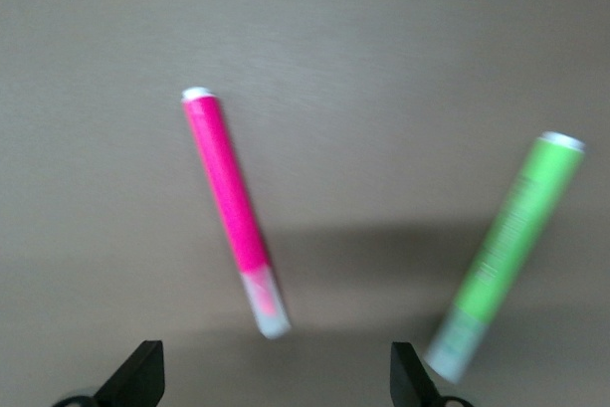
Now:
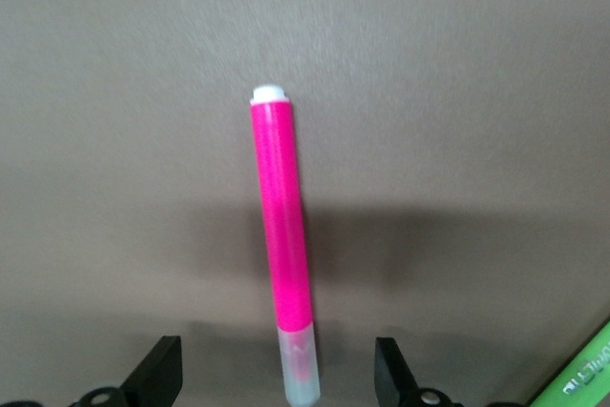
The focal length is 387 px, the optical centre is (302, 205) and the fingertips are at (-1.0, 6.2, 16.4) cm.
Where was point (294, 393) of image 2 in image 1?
[264, 325]
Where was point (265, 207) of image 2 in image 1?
[210, 178]
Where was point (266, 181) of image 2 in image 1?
[204, 160]
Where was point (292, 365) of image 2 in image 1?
[258, 301]
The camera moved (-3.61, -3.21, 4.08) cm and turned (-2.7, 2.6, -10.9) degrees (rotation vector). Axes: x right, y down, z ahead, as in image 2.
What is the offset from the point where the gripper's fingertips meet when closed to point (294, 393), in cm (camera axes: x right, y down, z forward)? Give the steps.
In image 1: (264, 325)
Lens distortion: small
With the camera's turn undone = (264, 325) rotated by (2.7, -2.6, 10.9) degrees = (227, 295)
Shift in y = 295 − 393 = -98 px
Pixels from centre = 295 − 205 = 90 px
Depth = (focal length × move down − pixels from centre × move ahead) ÷ shift = (387 × (-3.21) − 90 × 4.08) ÷ (-98) = (-1242.27 − 367.2) ÷ (-98) = -1609.47 ÷ (-98) = 16.4 cm
Right of the camera = (x − centre x) × depth ÷ focal length = (294 − 302) × 16.4 ÷ 387 = -0.3 cm
Down from the camera = (y − centre y) × depth ÷ focal length = (393 − 205) × 16.4 ÷ 387 = 8.0 cm
From the fingertips = (right, down, depth) − fingertips = (-0.3, 8.0, 16.4) − (-1.0, 6.2, 16.4) = (0.7, 1.8, 0.0) cm
Would closing now pinch that exact spot? no
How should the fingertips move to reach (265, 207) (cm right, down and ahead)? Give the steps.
In image 1: (210, 178)
Lens distortion: small
With the camera's turn undone = (210, 178) rotated by (2.7, -2.6, 10.9) degrees = (199, 140)
Shift in y = 140 − 207 = -67 px
Pixels from centre = 140 − 205 = -65 px
Depth = (focal length × move down − pixels from centre × move ahead) ÷ shift = (387 × (-3.21) − (-65) × 4.08) ÷ (-67) = (-1242.27 − (-265.2)) ÷ (-67) = -977.07 ÷ (-67) = 14.6 cm
Right of the camera = (x − centre x) × depth ÷ focal length = (265 − 302) × 14.6 ÷ 387 = -1.4 cm
Down from the camera = (y − centre y) × depth ÷ focal length = (207 − 205) × 14.6 ÷ 387 = 0.1 cm
From the fingertips = (right, down, depth) − fingertips = (-1.4, 0.1, 14.6) − (-1.0, 6.2, 16.4) = (-0.4, -6.1, -1.8) cm
Would closing now pinch that exact spot? no
